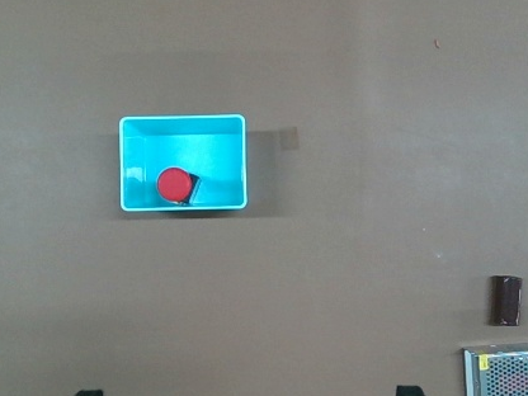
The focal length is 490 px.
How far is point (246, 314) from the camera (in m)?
0.630
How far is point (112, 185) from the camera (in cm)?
62.9
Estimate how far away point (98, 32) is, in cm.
63.2
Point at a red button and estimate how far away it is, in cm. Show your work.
Location: (174, 183)
Edges: (158, 185), (192, 185)
Span in the image = 192 - 158 = 34 px
Actual span ≈ 3.8 cm
Distance from the camera = focal length * actual span / span in the image = 490 * 3.8 / 34 = 54.8 cm
